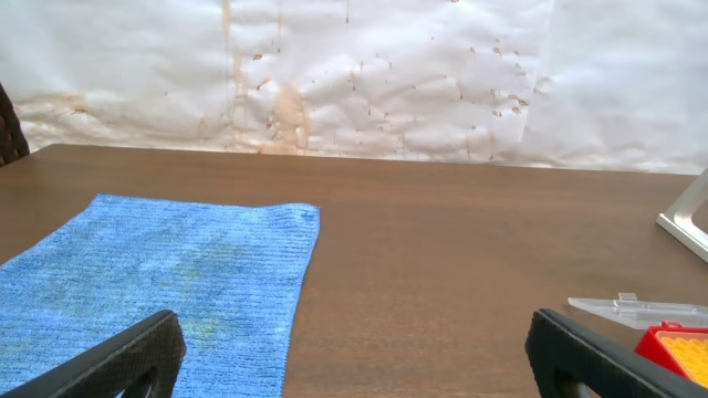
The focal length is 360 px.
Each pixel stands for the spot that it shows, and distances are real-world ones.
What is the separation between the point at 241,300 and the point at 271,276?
0.127ft

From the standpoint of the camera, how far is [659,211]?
1.654ft

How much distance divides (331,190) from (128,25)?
1.336 ft

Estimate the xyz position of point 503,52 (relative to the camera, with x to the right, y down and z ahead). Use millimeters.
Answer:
(241, -227, 547)

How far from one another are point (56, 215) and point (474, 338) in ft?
1.629

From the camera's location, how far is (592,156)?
0.617 meters

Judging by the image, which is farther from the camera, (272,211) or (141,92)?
(141,92)

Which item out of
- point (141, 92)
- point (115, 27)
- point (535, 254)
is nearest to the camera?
point (535, 254)

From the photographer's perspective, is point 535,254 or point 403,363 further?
point 535,254

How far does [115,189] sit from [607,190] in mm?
734

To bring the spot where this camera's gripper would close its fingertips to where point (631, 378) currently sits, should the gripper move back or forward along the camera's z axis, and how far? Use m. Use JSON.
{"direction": "back", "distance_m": 0.035}

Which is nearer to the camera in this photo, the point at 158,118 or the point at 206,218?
the point at 206,218

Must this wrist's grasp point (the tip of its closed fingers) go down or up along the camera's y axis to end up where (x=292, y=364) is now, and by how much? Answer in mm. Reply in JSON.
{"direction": "down", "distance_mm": 91}

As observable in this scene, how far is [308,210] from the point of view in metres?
0.455

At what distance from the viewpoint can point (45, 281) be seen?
34.1cm

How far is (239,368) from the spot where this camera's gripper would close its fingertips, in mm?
214

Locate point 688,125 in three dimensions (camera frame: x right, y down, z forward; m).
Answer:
(0.565, -0.124, 0.589)

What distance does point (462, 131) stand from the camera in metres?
0.605

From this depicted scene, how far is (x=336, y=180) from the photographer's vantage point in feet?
1.814

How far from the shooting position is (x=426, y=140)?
616 millimetres

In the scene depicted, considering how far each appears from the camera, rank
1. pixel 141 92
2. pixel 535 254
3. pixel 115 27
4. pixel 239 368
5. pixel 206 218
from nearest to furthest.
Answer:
pixel 239 368
pixel 535 254
pixel 206 218
pixel 115 27
pixel 141 92

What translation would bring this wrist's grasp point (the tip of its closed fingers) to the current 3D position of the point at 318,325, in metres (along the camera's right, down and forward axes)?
(-0.025, 0.073, 0.215)

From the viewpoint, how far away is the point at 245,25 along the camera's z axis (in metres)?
0.544

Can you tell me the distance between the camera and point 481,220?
0.469 m

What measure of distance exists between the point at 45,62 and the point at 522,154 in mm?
812

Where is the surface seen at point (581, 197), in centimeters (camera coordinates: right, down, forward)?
(35.1, -0.5, 53.3)

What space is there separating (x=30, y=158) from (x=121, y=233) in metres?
0.323
